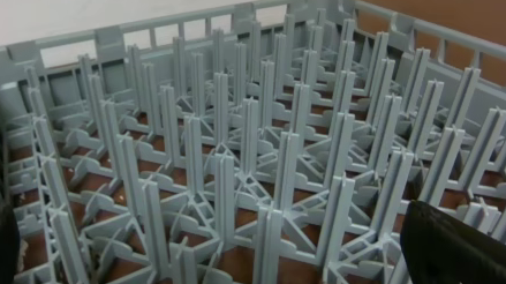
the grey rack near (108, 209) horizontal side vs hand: Left.
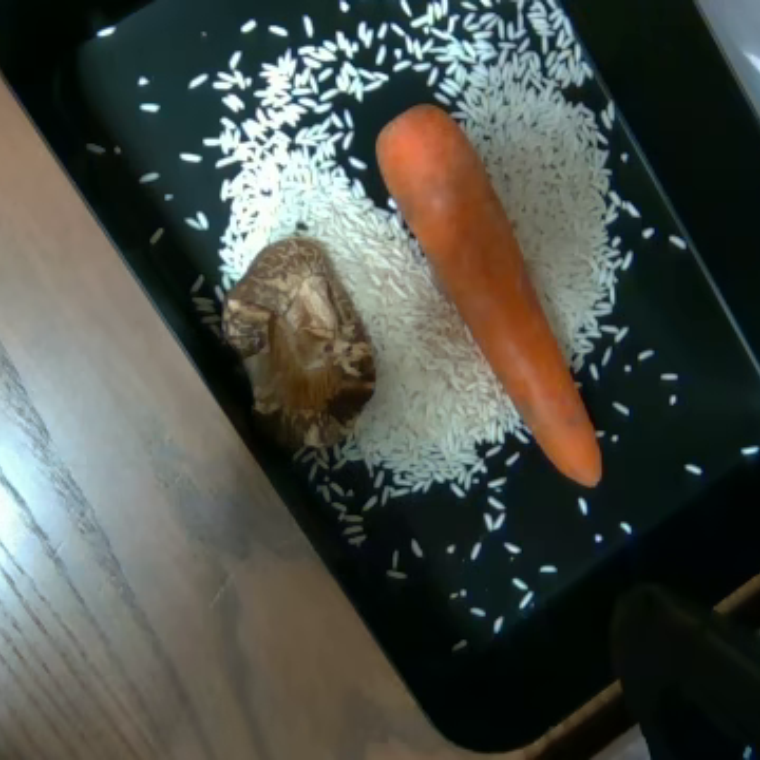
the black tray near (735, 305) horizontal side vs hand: Right.
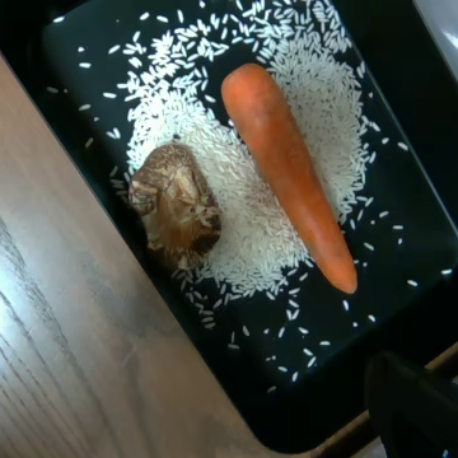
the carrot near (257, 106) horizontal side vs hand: Right.
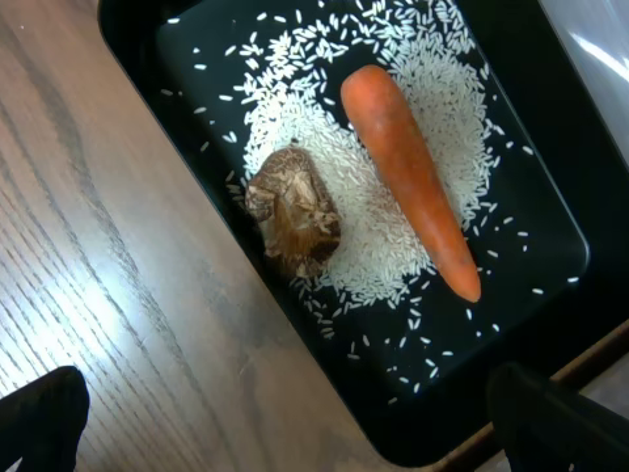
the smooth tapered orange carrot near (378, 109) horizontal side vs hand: Right.
